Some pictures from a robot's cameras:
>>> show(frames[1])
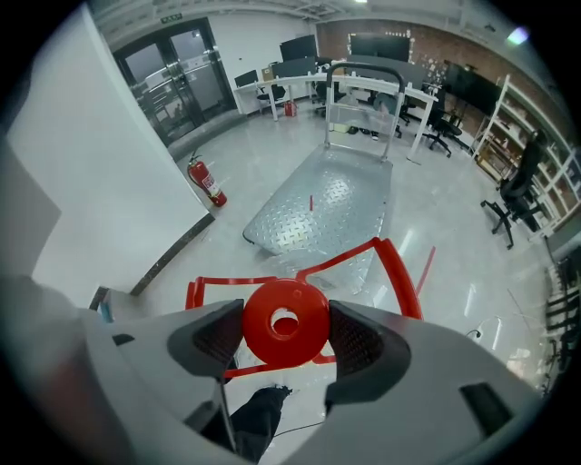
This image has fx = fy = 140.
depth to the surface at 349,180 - 802 millimeters
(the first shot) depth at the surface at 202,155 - 1830 millimeters
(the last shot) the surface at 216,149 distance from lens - 1845 millimeters
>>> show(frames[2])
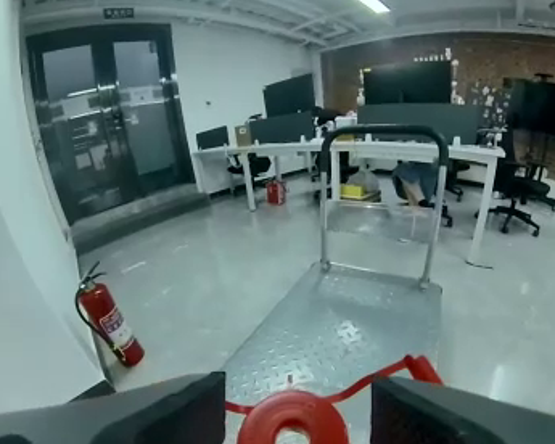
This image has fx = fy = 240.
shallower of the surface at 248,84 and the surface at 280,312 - the surface at 280,312
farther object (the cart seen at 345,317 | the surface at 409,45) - the surface at 409,45
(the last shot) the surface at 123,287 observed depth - 1610 millimeters
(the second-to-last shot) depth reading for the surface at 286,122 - 2020 millimeters
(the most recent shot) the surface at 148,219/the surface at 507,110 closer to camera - the surface at 507,110
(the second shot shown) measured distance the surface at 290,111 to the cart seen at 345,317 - 1912 millimeters
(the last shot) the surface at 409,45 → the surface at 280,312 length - 4477 millimeters
